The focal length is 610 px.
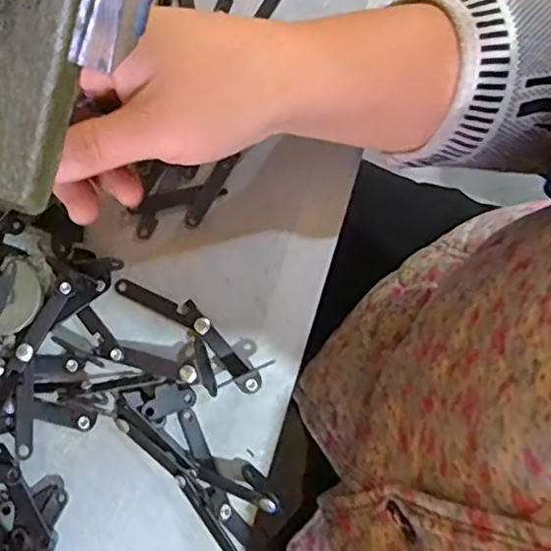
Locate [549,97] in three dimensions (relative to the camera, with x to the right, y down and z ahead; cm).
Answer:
(11.5, -7.9, 28.7)

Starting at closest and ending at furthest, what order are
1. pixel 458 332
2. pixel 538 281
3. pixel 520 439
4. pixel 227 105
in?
pixel 227 105
pixel 520 439
pixel 538 281
pixel 458 332

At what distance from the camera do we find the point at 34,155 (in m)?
0.139

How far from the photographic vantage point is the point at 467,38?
265mm

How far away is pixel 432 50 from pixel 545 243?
0.337 feet

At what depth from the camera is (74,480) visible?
0.983 ft

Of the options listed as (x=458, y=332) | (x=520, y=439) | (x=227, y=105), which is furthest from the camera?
(x=458, y=332)

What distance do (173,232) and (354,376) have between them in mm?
173

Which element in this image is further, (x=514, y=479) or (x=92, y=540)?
(x=92, y=540)

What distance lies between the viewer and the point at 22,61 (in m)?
0.121

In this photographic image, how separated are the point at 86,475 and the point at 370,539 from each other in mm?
135

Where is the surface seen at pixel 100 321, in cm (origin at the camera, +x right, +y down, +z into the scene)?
(-9.1, 2.4, 30.9)

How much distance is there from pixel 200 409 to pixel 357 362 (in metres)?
0.150

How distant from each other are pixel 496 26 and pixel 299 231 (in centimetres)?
13.1

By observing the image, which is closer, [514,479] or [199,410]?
[514,479]

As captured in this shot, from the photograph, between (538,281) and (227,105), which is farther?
(538,281)

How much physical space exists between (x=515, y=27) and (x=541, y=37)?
0.049 ft

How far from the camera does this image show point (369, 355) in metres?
0.434

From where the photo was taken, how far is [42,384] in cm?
29.6

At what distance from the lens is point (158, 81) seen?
0.217 m

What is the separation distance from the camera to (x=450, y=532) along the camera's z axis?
0.271 meters

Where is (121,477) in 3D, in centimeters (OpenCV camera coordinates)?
(-7.7, 9.8, 30.6)

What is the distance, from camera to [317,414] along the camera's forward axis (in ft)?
1.478
